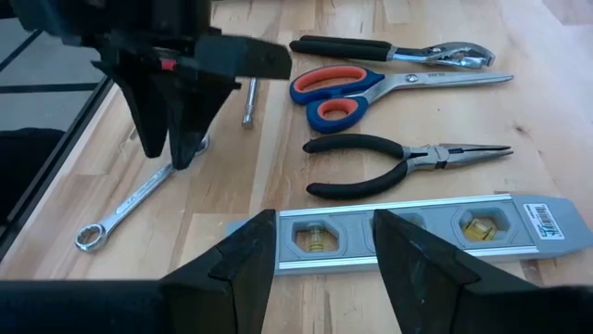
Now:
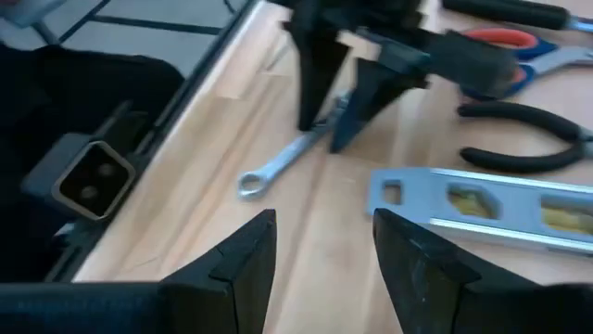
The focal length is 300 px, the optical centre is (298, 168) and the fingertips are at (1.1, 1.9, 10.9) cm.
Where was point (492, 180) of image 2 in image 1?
[332, 212]
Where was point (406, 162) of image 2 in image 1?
[263, 210]
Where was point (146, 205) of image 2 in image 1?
out of view
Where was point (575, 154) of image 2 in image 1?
[402, 171]
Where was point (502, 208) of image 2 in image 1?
[342, 237]
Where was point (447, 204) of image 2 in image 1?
[293, 245]
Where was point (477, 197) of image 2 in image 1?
[321, 231]
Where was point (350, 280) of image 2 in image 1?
out of view
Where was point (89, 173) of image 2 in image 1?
out of view
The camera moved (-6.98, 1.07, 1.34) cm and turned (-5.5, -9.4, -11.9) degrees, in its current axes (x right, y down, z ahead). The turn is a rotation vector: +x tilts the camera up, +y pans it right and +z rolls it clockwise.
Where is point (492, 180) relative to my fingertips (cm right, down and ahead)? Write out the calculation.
Same point in image 1: (332, 212)
Lens distortion: small
Corrected for the turn = (332, 212) rotated by (5.5, 9.4, 11.9) degrees = (375, 195)
Shift in x = 375 - 492 = -117 px
Pixels from centre = 375 - 298 = 77 px
Depth = (focal length * move right - pixels from centre * move ahead) / shift = (300 * (-6.98) - 77 * 1.34) / (-117) = (-2094 - 103.18) / (-117) = -2197.18 / (-117) = 18.8 cm
Right of the camera = (x - centre x) * depth / focal length = (492 - 298) * 18.8 / 300 = 12.2 cm
Down from the camera = (y - centre y) * depth / focal length = (180 - 168) * 18.8 / 300 = 0.8 cm
Offset = (right, down, depth) - fingertips = (12.2, 0.8, 18.8) - (1.1, 1.9, 10.9) = (11.1, -1.1, 7.9) cm
Between the fingers? no
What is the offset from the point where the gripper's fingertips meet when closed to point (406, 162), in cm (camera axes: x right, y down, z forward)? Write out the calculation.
Same point in image 1: (263, 210)
Lens distortion: small
Corrected for the turn = (263, 210) rotated by (5.5, 9.4, 11.9) degrees = (307, 178)
Shift in x = 307 - 406 = -99 px
Pixels from centre = 307 - 298 = 9 px
Depth = (focal length * move right - pixels from centre * move ahead) / shift = (300 * (-6.98) - 9 * 1.34) / (-99) = (-2094 - 12.06) / (-99) = -2106.06 / (-99) = 21.3 cm
Right of the camera = (x - centre x) * depth / focal length = (406 - 298) * 21.3 / 300 = 7.7 cm
Down from the camera = (y - centre y) * depth / focal length = (162 - 168) * 21.3 / 300 = -0.4 cm
Offset = (right, down, depth) - fingertips = (7.7, -0.4, 21.3) - (1.1, 1.9, 10.9) = (6.6, -2.3, 10.4) cm
Between the fingers? no
